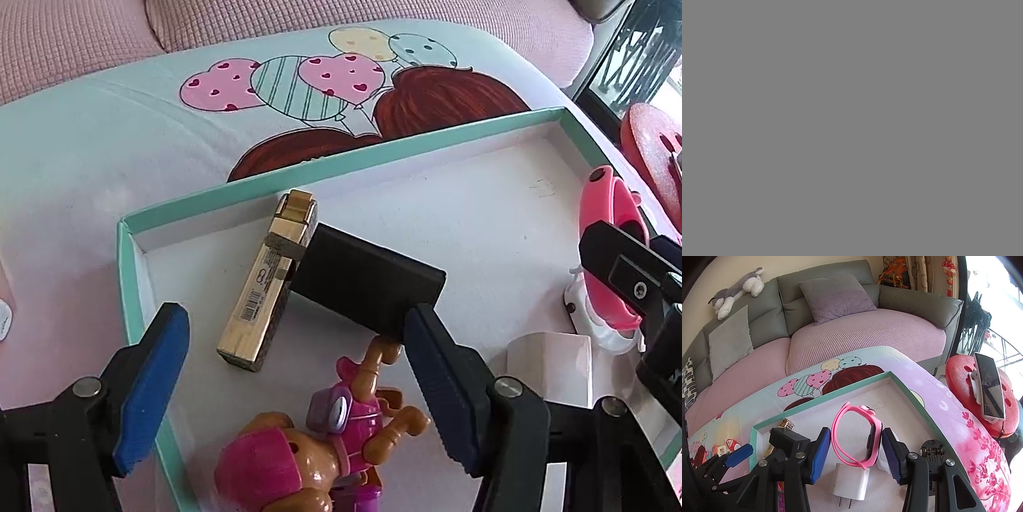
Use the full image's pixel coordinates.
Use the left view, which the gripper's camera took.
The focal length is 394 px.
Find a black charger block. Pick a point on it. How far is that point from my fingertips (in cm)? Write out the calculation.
Where the fingertips would meet: at (293, 313), depth ≈ 13.1 cm
Black charger block: at (369, 285), depth ≈ 13.3 cm
Forward = object depth - fingertip depth = 13.3 - 13.1 = 0.2 cm
Right of the fingertips ≈ 2.7 cm
Down from the fingertips ≈ -0.9 cm
Total distance = sqrt(forward^2 + right^2 + down^2) = sqrt(0.2^2 + 2.7^2 + (-0.9)^2) = 2.9 cm
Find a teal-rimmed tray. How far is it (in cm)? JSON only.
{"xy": [133, 275], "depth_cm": 15.1}
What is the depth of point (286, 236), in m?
0.17
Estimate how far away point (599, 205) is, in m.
0.12
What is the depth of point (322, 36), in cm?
30.2
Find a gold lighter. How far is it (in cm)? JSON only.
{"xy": [271, 282], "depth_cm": 15.4}
